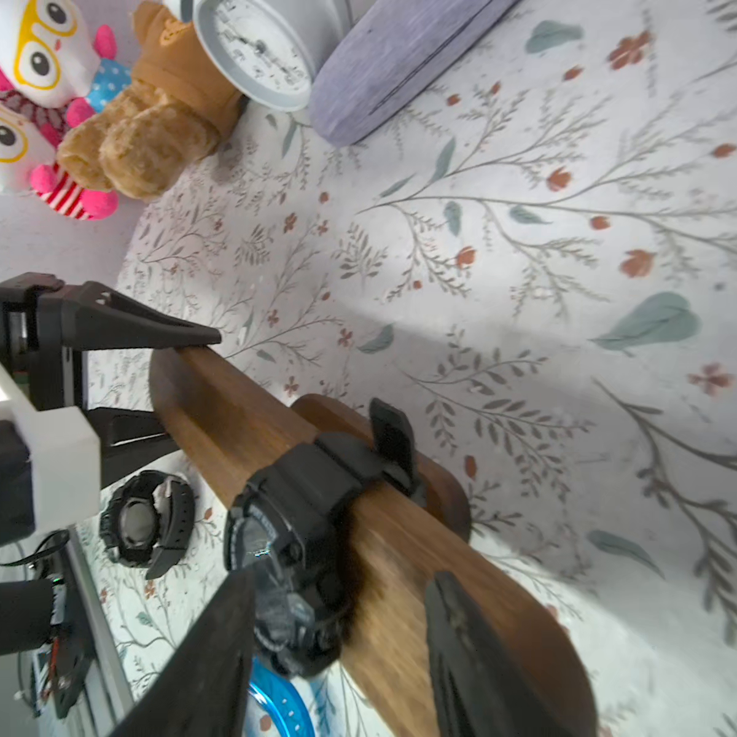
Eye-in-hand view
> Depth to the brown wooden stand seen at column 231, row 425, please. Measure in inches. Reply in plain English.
It's about 7.0in away.
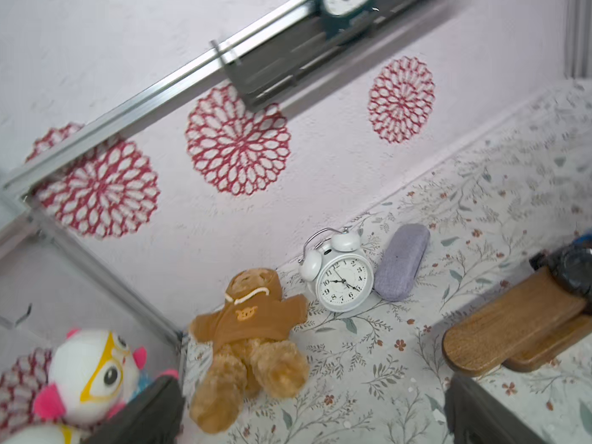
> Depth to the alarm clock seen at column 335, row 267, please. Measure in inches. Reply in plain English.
It's about 17.8in away.
